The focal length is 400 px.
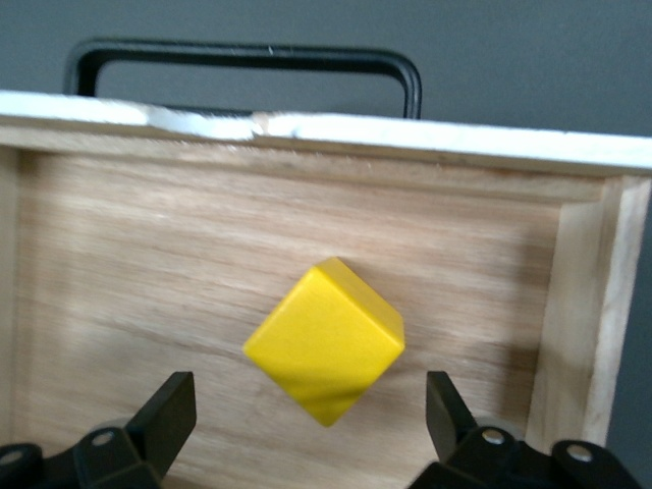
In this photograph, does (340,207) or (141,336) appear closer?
(340,207)

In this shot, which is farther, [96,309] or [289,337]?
[96,309]

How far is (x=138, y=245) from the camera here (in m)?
0.220

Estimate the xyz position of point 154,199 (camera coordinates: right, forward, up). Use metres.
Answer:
(-0.096, 0.215, 0.026)

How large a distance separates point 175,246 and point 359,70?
132 mm

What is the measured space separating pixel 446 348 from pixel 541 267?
0.061m

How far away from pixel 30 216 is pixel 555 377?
29.2 centimetres

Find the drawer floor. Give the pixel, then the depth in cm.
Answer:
[133,256], 22.2 cm

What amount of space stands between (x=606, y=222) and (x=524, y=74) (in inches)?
6.64

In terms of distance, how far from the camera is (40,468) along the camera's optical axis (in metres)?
0.099

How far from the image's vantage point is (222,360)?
22.3 cm

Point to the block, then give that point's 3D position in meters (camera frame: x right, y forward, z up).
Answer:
(326, 341), at (-0.001, 0.152, -0.037)

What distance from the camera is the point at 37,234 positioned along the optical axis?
22.9cm

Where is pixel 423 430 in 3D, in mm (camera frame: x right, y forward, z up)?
(51, 212, -100)

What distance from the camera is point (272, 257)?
0.210 m

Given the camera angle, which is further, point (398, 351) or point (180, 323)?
point (180, 323)

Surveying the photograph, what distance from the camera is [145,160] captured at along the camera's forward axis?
211 millimetres

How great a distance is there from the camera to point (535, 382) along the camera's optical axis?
19.6 centimetres

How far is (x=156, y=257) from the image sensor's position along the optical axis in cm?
22.0
